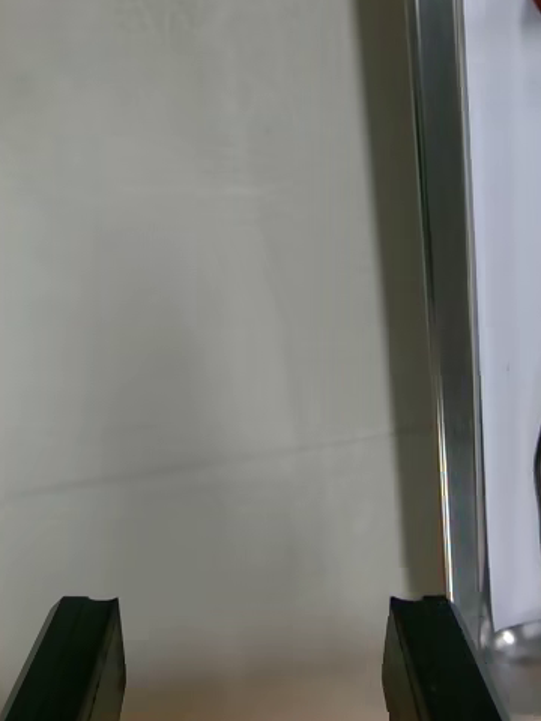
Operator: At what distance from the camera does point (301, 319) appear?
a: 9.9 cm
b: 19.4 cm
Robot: b
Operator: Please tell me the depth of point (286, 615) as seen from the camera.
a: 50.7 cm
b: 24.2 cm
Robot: b
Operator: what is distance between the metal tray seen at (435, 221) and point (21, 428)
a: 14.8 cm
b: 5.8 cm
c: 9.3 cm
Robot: a
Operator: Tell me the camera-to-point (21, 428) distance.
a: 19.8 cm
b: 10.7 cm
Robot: a
